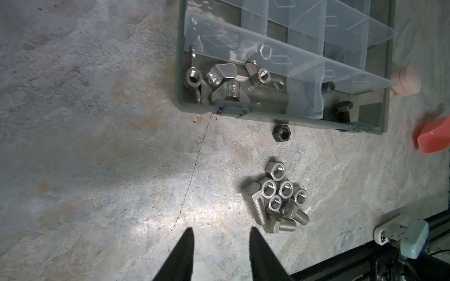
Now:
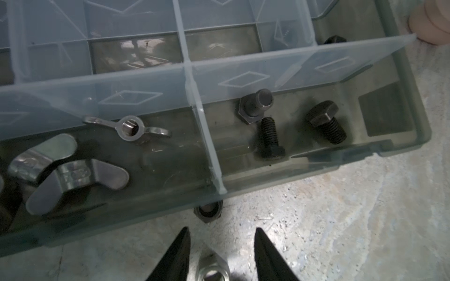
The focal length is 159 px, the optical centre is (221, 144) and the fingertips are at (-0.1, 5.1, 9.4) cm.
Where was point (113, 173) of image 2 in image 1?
[244, 96]
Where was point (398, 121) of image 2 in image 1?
[374, 122]
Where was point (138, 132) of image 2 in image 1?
[267, 79]
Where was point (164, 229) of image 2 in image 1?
[256, 139]
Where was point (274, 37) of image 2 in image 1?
[338, 56]
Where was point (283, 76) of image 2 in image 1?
[338, 79]
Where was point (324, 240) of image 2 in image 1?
[322, 173]
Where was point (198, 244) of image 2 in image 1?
[269, 153]
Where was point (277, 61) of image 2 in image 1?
[344, 70]
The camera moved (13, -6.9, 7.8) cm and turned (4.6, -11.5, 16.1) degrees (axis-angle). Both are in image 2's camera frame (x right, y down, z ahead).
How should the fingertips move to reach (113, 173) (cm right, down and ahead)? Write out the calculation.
Same point in image 1: (244, 96)
Lens distortion: small
Corrected for the turn = (244, 96) rotated by (-4.6, 11.5, -16.1) degrees = (264, 99)
Disparity in x = 264 - 113 = 151 px
Pixels from centre = 264 - 221 = 43 px
Depth = (focal length × move right - pixels from centre × move ahead) / disparity = (159 × 13 - 43 × 7.8) / 151 = (2067 - 335.4) / 151 = 1731.6 / 151 = 11.5 cm
Right of the camera = (x - centre x) × depth / focal length = (113 - 221) × 11.5 / 159 = -7.8 cm
Down from the camera = (y - centre y) × depth / focal length = (173 - 144) × 11.5 / 159 = 2.1 cm
Offset = (right, down, depth) - fingertips = (-7.8, 2.1, 11.5) - (-0.1, 5.1, 9.4) = (-7.7, -3.0, 2.1) cm
Between the fingers? no
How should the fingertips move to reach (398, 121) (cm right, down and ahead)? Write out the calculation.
Same point in image 1: (374, 122)
Lens distortion: small
Corrected for the turn = (374, 122) rotated by (-4.6, 11.5, -16.1) degrees = (431, 75)
Disparity in y = 75 - 121 = -46 px
Pixels from centre = 75 - 144 = -69 px
Depth = (focal length × move down - pixels from centre × move ahead) / disparity = (159 × (-6.9) - (-69) × 7.8) / (-46) = (-1097.1 - (-538.2)) / (-46) = -558.9 / (-46) = 12.2 cm
Right of the camera ≈ 13.6 cm
Down from the camera ≈ -1.6 cm
Offset = (right, down, depth) - fingertips = (13.6, -1.6, 12.2) - (-0.1, 5.1, 9.4) = (13.7, -6.7, 2.8) cm
Between the fingers? no
